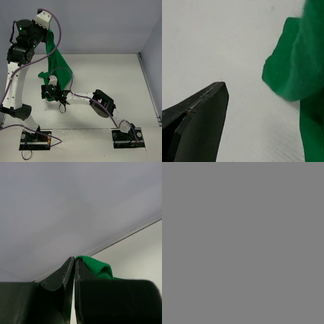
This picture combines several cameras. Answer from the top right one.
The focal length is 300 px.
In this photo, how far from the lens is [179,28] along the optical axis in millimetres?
295

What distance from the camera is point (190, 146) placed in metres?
0.108

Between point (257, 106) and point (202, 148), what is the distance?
0.120 m

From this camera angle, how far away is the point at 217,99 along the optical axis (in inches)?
5.47

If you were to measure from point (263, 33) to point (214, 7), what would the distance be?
61 millimetres

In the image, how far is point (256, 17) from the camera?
244mm

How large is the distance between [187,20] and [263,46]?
9.1cm

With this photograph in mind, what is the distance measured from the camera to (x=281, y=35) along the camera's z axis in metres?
0.219

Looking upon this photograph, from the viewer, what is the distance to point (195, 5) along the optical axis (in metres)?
0.286

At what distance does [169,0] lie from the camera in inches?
12.12

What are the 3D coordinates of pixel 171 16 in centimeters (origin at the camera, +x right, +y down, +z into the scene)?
(-7.0, -6.5, 30.3)

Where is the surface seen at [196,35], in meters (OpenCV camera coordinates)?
(-0.042, -0.042, 0.281)

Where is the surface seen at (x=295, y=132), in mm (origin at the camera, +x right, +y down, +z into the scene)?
(38, 37, 217)

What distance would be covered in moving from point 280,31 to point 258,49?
0.078 feet

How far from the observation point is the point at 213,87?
14.0 cm

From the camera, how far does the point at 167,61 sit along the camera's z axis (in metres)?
0.300

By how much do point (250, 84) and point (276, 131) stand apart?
44 mm
